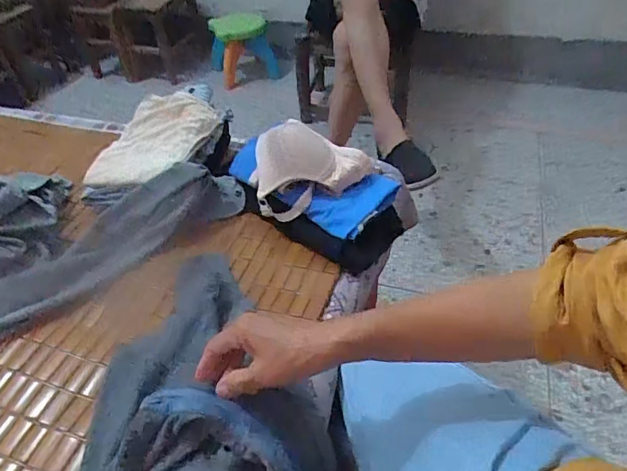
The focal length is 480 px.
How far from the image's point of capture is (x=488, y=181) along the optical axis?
150.9 centimetres

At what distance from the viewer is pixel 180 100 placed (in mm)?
813

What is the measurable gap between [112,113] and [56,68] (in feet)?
1.071

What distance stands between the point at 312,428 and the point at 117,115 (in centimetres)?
225.5

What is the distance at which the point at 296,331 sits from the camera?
15.91 inches

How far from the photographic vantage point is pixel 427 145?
5.080 ft

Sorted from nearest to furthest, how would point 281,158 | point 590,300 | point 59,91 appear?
point 590,300
point 281,158
point 59,91

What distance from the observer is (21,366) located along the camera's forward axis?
1.890 ft

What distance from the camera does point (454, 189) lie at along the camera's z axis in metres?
1.547

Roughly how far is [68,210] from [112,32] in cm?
171.9

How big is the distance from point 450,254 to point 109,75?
188.0cm

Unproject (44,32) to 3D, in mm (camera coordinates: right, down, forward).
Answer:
(-1254, -946, 2213)

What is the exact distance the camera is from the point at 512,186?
1.480 metres

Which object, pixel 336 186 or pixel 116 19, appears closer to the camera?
pixel 336 186

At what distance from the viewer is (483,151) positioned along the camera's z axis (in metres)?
1.598

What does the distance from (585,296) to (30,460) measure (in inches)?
22.03

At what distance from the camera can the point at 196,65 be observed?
2175 millimetres

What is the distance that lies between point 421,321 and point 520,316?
0.243 ft

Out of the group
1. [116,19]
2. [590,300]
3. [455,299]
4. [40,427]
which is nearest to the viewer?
[590,300]

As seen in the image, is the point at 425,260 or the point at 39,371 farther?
the point at 425,260

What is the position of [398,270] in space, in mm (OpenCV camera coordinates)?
(227, 93, 1272)

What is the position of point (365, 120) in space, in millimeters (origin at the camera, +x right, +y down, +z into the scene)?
(184, -406, 1679)
